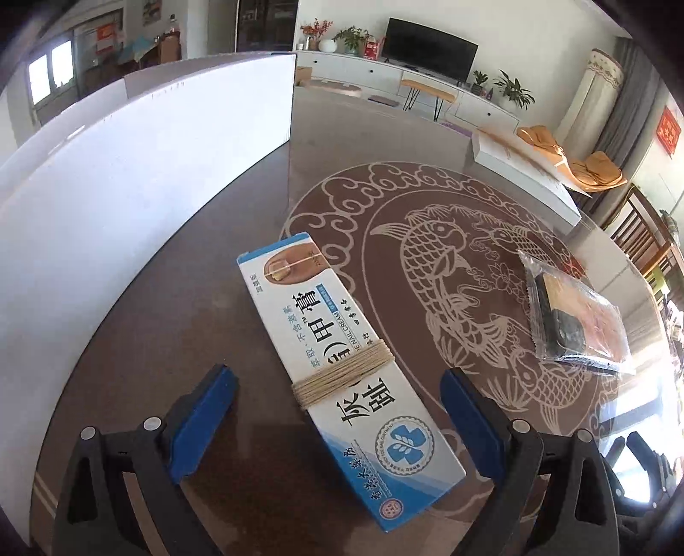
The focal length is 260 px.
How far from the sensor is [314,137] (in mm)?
254

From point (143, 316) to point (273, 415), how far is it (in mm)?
93

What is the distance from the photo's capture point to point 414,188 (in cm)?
22.1

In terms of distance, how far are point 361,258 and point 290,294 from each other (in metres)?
0.07

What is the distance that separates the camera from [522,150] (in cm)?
30.5

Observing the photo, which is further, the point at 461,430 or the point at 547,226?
the point at 547,226

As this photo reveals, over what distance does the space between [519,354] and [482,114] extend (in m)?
2.70

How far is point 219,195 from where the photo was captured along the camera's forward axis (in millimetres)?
182

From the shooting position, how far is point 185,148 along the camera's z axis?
0.409 feet

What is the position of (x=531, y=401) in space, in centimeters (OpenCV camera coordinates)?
(12.7, 6.7, 12.5)

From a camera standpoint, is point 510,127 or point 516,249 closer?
point 516,249

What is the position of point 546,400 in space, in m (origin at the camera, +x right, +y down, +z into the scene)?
(0.144, 0.071, 0.125)

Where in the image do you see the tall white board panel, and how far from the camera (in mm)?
(141, 205), 114 mm

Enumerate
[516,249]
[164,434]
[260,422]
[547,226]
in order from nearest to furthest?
1. [164,434]
2. [260,422]
3. [516,249]
4. [547,226]

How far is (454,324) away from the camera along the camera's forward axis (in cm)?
14.8

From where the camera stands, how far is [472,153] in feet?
1.04

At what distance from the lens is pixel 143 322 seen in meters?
0.12

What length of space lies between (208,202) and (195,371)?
12.9 centimetres
